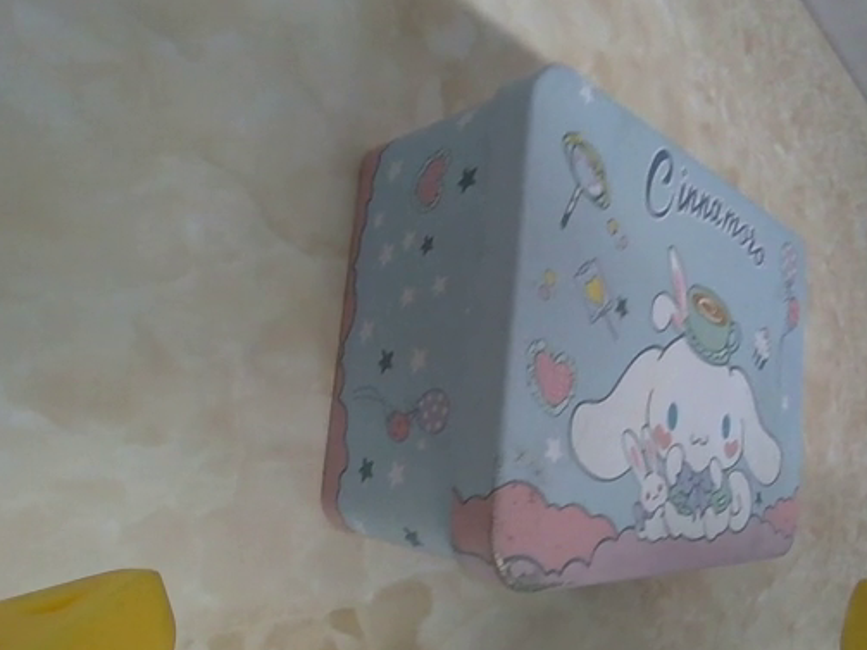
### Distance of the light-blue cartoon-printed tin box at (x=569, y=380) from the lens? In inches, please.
6.6 inches

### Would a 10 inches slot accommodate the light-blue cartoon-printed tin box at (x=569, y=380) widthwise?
Yes

